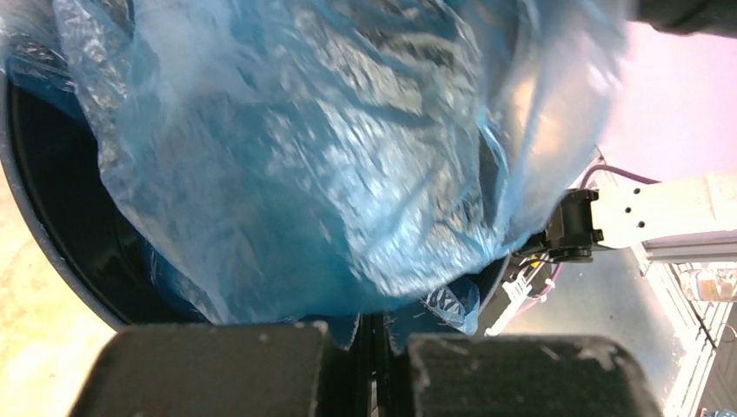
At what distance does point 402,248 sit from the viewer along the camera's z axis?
0.314 feet

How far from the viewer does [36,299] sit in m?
0.298

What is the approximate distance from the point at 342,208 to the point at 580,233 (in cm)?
42.8

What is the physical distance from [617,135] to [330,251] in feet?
2.512

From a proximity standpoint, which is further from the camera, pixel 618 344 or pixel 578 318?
pixel 578 318

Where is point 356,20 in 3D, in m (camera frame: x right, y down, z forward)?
(-0.005, -0.056, 0.111)

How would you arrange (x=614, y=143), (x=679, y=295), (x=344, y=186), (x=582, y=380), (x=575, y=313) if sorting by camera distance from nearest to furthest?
(x=582, y=380) → (x=344, y=186) → (x=575, y=313) → (x=614, y=143) → (x=679, y=295)

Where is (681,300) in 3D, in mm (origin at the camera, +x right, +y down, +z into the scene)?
(648, 193, 783)

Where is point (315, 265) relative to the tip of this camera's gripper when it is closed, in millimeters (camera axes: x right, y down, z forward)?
(-15, -5, -57)

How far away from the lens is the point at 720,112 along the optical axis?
1.828 ft

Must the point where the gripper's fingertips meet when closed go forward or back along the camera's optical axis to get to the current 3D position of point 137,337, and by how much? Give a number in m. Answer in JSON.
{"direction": "back", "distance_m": 0.115}

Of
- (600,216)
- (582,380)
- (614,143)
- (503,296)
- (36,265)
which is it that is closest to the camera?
(582,380)

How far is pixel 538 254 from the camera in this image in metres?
0.544

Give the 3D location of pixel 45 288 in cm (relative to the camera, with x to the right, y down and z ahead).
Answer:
(-26.7, 6.5, 30.1)

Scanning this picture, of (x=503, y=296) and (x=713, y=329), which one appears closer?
(x=503, y=296)

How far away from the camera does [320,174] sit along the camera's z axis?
9.3 cm

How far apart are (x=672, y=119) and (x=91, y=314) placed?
2.686ft

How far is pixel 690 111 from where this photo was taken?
0.584 m

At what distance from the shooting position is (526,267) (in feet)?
1.870

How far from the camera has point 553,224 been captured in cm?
47.1

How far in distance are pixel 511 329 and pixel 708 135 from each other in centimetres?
43.9

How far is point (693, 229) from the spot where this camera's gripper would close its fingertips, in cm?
38.7

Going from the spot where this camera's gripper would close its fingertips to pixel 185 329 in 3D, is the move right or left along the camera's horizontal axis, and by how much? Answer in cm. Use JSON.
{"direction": "left", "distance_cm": 1.7}

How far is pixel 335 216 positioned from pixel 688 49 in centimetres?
69.6

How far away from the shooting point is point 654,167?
66.5 centimetres

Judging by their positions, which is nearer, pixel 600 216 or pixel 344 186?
pixel 344 186
